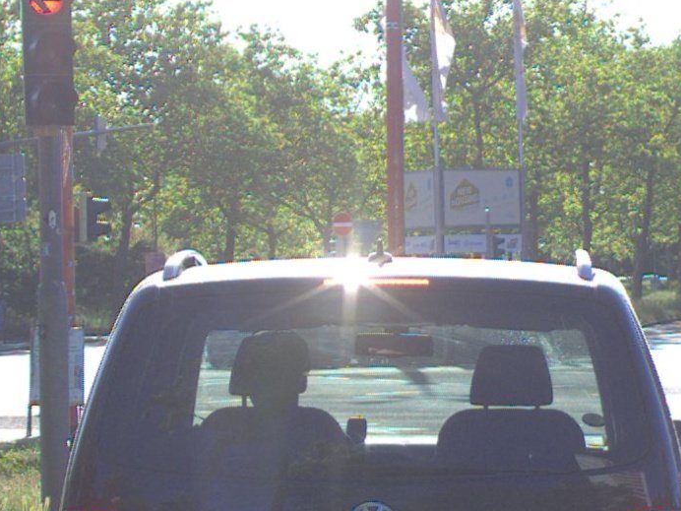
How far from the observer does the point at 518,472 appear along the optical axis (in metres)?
8.00

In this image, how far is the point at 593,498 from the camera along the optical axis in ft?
26.2

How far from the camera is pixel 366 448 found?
9781mm

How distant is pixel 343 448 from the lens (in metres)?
9.78

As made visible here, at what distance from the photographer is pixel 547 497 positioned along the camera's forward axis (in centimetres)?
792

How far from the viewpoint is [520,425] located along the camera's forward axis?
804cm

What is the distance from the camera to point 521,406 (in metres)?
8.09
